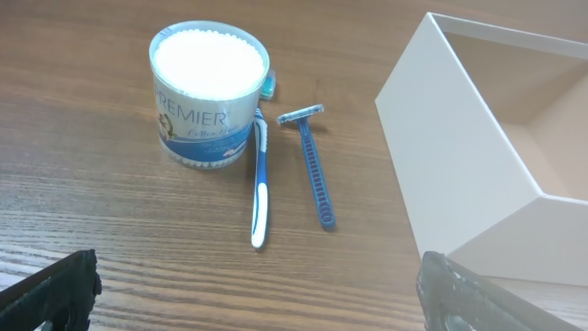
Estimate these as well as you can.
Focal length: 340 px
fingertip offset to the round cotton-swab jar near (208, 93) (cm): left by 3.1, up by 1.3 and forward by 12.7
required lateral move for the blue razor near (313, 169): right
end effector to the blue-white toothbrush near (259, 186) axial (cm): 13.7
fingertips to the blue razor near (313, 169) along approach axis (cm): 16.4
